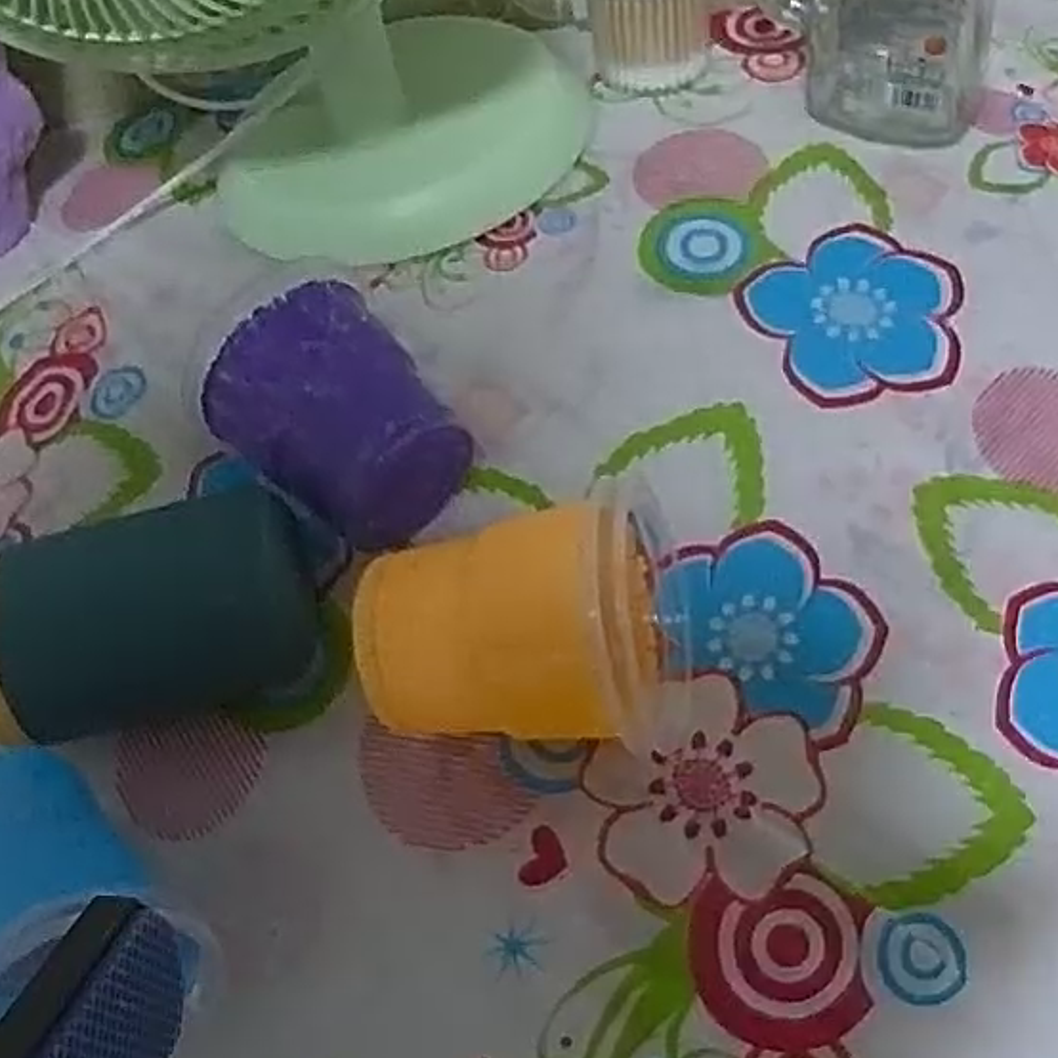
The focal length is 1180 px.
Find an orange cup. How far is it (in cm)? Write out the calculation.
Position in the image: (524, 631)
Edges: (500, 522), (517, 737)
Size in the image = sqrt((517 - 500)^2 + (737 - 522)^2) = 216 px
True size ≈ 5.8 cm
Depth = focal length * true size / size in the image = 1180 * 5.8 / 216 = 31.7 cm
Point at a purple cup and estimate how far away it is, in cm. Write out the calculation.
Position in the image: (312, 390)
Edges: (242, 319), (436, 514)
Size in the image = sqrt((436 - 242)^2 + (514 - 319)^2) = 275 px
True size ≈ 9.1 cm
Depth = focal length * true size / size in the image = 1180 * 9.1 / 275 = 39.0 cm
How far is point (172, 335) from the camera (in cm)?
46.5
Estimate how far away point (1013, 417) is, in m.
0.395
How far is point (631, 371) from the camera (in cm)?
42.4
